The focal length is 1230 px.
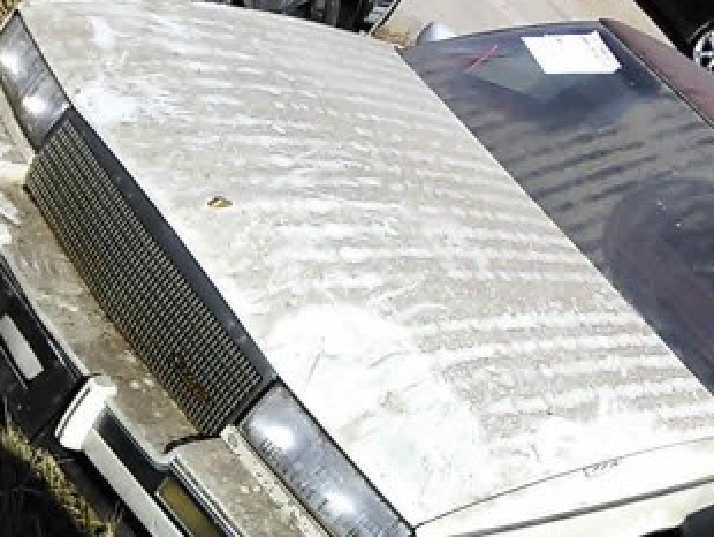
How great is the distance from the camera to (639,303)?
3.63 m

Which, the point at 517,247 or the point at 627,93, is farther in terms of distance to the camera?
the point at 627,93

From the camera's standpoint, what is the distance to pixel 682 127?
4.23 meters

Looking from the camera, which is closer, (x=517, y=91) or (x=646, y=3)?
(x=517, y=91)

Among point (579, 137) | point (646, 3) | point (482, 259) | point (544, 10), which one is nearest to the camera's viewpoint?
point (482, 259)

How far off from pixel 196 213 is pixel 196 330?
289mm

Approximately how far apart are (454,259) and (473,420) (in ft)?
1.96

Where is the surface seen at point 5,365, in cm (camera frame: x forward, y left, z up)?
(312, 86, -24)

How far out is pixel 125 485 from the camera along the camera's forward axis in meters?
2.91

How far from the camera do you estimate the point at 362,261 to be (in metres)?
3.05

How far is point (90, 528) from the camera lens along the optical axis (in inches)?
129

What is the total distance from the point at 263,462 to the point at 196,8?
167cm

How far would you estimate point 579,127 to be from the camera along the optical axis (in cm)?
418

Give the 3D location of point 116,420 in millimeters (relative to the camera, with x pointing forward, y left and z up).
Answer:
(2898, 554, -353)

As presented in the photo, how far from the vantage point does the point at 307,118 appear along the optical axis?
354cm

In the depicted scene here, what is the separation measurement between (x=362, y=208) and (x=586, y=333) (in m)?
0.70

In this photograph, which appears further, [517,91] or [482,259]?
[517,91]

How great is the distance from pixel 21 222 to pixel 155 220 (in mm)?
454

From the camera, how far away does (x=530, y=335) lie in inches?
124

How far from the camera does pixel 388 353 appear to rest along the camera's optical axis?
2.83 metres

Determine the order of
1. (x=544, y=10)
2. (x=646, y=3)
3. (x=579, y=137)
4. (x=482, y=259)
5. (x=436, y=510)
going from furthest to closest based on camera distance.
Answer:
(x=646, y=3)
(x=544, y=10)
(x=579, y=137)
(x=482, y=259)
(x=436, y=510)

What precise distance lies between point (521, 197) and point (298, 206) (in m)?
0.99

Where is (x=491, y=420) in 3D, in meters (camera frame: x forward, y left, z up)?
(2.81, -0.31, -0.35)
